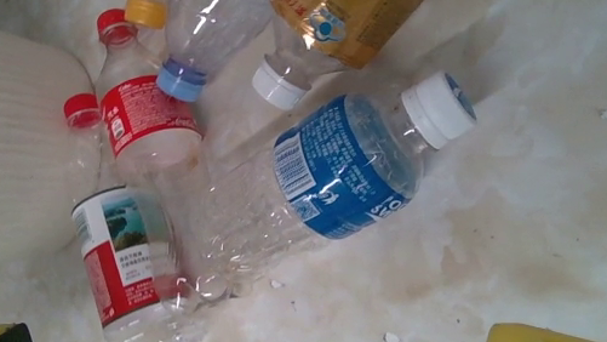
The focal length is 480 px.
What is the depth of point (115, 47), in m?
0.368
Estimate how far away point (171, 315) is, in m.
0.331
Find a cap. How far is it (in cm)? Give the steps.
Location: (440, 110)
Edge pixels: (422, 81), (456, 137)
Size in the image = sqrt((456 - 422)^2 + (137 - 81)^2) = 66 px
True size ≈ 2.9 cm
Depth = focal length * true size / size in the image = 480 * 2.9 / 66 = 21.1 cm
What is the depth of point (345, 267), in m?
0.280
